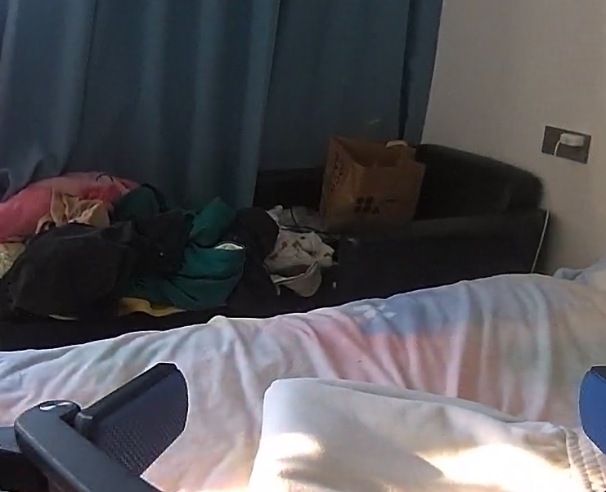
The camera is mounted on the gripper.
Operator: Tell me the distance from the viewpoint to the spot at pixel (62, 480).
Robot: 0.3 feet.
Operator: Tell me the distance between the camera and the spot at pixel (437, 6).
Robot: 6.8 feet.
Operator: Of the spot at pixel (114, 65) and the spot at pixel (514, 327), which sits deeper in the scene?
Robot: The spot at pixel (114, 65).
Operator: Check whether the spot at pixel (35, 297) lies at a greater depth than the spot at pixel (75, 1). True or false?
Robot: False.
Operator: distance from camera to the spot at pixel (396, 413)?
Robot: 2.1 feet.
